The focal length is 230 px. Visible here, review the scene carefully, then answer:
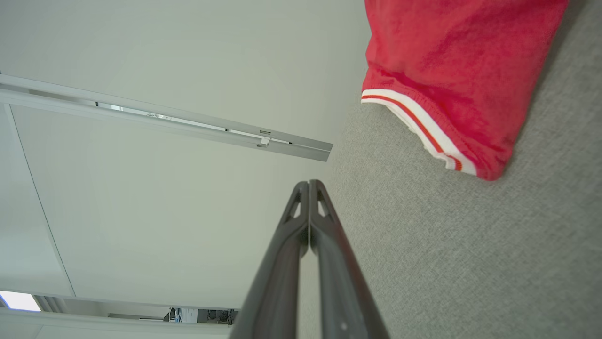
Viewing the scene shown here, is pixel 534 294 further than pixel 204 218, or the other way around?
pixel 204 218

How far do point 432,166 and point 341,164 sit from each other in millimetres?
190

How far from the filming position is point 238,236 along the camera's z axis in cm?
101.5

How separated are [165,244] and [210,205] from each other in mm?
313

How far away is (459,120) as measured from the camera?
5.94 inches

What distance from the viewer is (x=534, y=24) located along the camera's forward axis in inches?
4.55

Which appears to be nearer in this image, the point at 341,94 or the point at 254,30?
the point at 254,30

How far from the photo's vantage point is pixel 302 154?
839 mm

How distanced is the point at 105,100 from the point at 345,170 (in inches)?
30.40

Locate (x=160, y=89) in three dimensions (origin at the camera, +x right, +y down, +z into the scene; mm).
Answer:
(-420, -238, 687)

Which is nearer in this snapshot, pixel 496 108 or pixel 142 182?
pixel 496 108

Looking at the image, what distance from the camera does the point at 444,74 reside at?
15.4 cm

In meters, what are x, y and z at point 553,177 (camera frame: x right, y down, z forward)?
(0.129, 0.005, 0.112)

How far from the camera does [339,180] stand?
1.199 ft

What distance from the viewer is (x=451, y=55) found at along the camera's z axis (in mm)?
148

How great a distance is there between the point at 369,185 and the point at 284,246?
8.58 inches

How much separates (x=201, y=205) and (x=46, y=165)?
553mm

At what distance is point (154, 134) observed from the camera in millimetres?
757

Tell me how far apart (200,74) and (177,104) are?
0.413ft

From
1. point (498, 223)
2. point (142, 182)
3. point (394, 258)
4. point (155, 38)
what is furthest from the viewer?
point (142, 182)

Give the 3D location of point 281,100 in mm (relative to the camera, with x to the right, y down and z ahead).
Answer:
(-61, -214, 733)

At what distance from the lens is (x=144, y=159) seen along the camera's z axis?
0.800m

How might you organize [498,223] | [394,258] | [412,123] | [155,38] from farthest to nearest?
[155,38] > [394,258] > [412,123] > [498,223]
